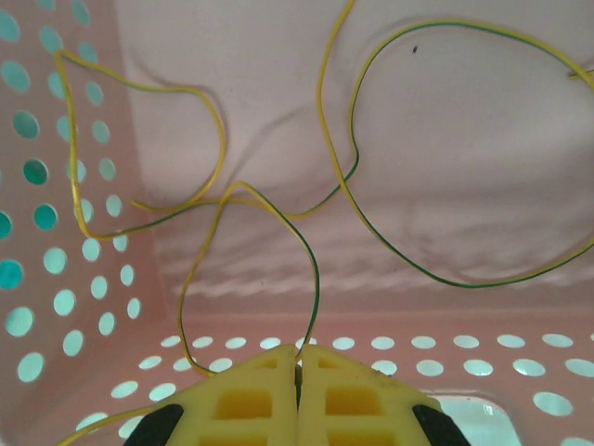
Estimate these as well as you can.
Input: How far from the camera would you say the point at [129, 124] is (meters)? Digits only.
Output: 0.157
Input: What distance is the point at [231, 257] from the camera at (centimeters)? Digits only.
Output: 16.1
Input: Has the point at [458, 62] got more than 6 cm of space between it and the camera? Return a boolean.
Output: true
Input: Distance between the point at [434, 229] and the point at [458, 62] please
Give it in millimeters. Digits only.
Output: 63
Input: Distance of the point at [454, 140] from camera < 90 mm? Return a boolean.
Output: false
